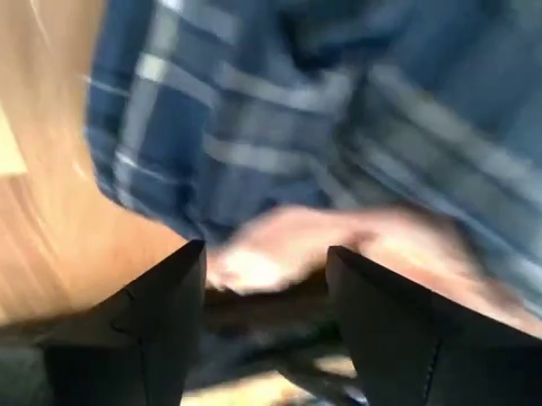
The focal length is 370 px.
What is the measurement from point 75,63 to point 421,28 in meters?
0.094

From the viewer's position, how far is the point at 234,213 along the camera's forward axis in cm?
11.8

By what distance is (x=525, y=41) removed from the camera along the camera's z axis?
0.093 m

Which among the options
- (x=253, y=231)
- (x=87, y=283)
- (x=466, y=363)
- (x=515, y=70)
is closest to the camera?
(x=466, y=363)

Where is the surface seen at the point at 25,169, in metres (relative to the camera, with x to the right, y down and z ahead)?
(-0.084, -0.011, 0.117)

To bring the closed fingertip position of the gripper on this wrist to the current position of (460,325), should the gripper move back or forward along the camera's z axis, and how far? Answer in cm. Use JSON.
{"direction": "back", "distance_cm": 4.5}

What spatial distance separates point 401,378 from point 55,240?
132 mm

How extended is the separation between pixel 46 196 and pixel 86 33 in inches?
2.42

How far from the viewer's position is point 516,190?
0.338 ft

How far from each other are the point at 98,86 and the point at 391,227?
95 mm

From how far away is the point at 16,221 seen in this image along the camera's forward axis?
0.128m

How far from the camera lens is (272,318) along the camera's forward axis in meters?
0.182

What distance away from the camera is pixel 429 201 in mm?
110

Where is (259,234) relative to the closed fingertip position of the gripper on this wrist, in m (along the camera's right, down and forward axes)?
(-0.003, -0.008, 0.013)

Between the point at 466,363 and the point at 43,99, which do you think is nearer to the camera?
the point at 466,363

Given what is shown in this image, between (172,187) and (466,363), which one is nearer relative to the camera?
(466,363)

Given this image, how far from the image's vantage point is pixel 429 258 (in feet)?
0.396

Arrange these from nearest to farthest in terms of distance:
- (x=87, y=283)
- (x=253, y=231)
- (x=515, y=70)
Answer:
1. (x=515, y=70)
2. (x=253, y=231)
3. (x=87, y=283)

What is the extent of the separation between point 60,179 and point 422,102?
0.118 meters

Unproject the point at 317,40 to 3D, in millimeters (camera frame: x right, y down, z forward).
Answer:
(12, -42, 95)

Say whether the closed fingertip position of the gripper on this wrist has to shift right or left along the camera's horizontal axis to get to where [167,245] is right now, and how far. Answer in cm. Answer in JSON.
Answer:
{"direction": "left", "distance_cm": 4.5}

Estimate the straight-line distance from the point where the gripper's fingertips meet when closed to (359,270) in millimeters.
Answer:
31

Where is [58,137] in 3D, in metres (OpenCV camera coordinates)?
(-0.070, -0.022, 0.113)

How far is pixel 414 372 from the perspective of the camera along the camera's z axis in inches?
2.67

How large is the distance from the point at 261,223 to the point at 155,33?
2.55 inches

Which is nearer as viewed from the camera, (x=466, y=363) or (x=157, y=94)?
(x=466, y=363)

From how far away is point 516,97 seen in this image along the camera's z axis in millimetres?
97
